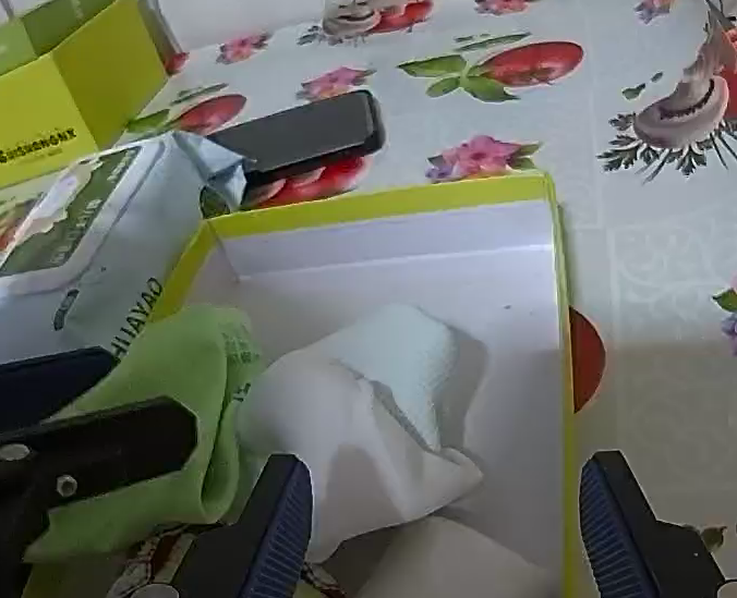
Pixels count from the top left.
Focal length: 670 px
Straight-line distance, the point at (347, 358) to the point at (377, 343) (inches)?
About 0.4 in.
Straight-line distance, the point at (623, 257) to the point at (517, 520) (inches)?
About 4.7 in.
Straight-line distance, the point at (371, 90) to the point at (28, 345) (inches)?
About 11.3 in.
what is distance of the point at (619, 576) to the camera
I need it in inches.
About 3.5 in.
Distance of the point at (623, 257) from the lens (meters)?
Maybe 0.248 m.
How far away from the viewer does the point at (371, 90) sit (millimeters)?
Depth: 433 mm.
